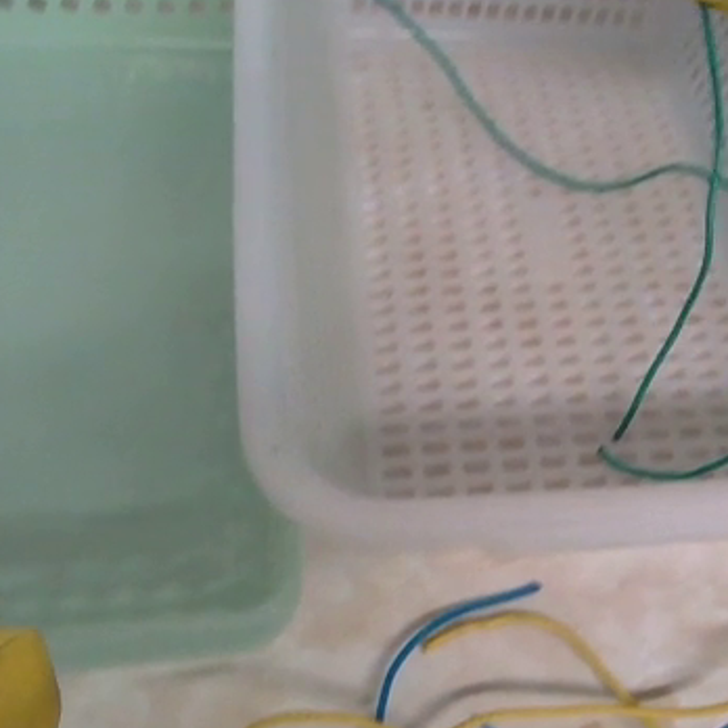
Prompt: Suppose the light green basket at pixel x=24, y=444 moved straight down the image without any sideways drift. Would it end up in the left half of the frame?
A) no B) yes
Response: B)

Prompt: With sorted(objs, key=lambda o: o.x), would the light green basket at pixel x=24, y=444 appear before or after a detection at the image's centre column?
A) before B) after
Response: A)

